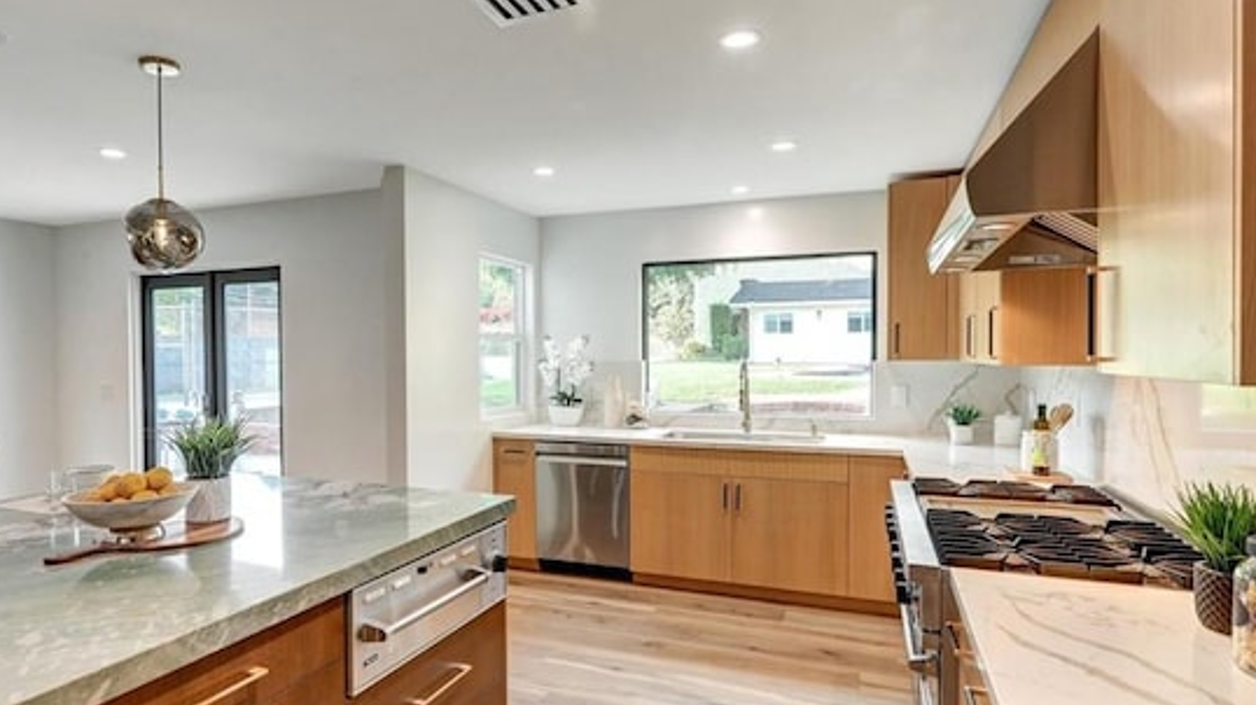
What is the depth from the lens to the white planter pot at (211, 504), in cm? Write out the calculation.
Edge pixels: (208, 478), (208, 524)
True span across the line of sight ≈ 12.4 cm
Span in pixels = 524 - 478 = 46 px
Focal length ≈ 720 px
Distance = focal length * true span / span in pixels = 720 * 12.4 / 46 = 194.1 cm
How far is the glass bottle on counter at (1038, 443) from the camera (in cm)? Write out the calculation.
Edge pixels: (1038, 403), (1038, 476)
True span across the line of sight ≈ 28.7 cm
Span in pixels = 476 - 403 = 73 px
Distance = focal length * true span / span in pixels = 720 * 28.7 / 73 = 283.1 cm
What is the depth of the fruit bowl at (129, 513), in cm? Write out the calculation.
Edge pixels: (63, 504), (195, 491)
True span across the line of sight ≈ 30.9 cm
Span in pixels = sqrt((195 - 63)^2 + (504 - 491)^2) = 133 px
Distance = focal length * true span / span in pixels = 720 * 30.9 / 133 = 167.3 cm
